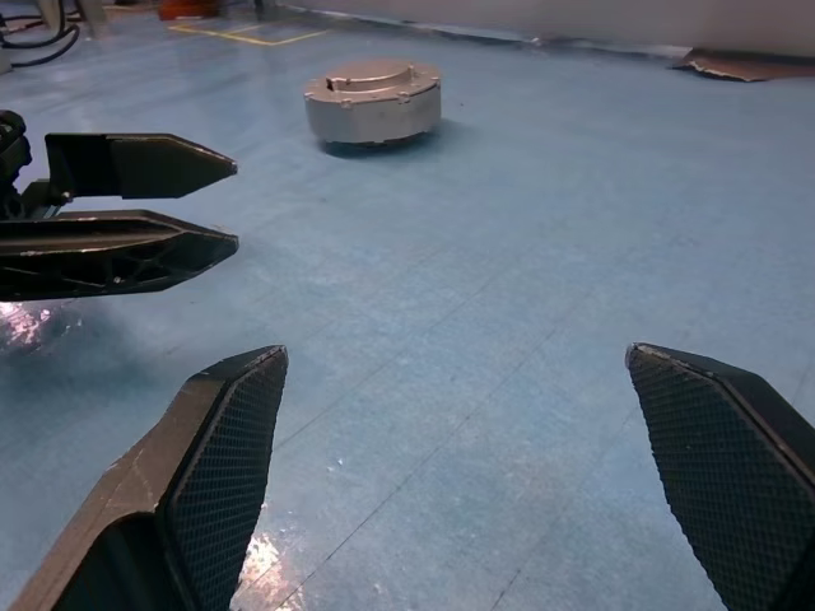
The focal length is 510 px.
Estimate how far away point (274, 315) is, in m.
0.230
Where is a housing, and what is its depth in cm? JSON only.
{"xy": [372, 103], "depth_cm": 34.1}
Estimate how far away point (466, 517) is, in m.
0.146
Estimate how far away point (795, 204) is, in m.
0.270
